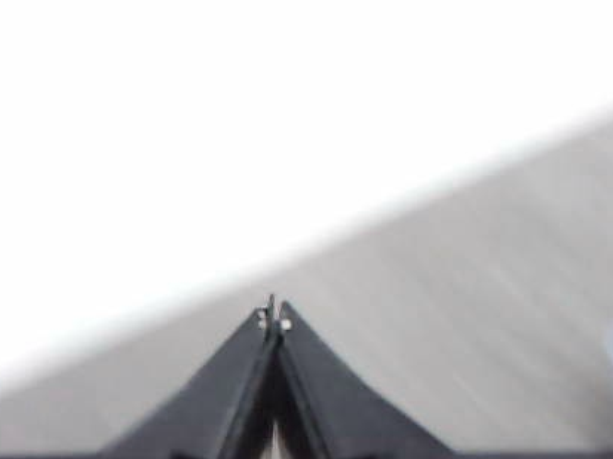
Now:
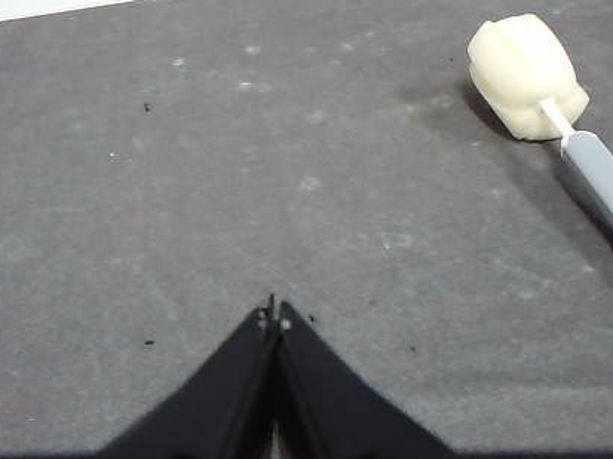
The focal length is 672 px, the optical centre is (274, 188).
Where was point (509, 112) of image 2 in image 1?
out of view
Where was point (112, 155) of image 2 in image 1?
out of view
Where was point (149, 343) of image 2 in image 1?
out of view
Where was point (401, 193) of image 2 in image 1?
out of view
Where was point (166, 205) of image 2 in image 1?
out of view
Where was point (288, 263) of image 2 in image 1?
out of view
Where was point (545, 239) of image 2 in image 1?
out of view
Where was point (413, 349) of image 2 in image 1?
out of view
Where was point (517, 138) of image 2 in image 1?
out of view
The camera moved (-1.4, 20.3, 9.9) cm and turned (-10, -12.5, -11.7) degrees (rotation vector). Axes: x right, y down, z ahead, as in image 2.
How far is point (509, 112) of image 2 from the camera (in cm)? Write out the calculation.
Same point in image 1: out of view, so can't triangulate
Depth ≈ 39.8 cm
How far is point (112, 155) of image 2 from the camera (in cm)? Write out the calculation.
Same point in image 1: out of view, so can't triangulate
Depth ≈ 44.3 cm
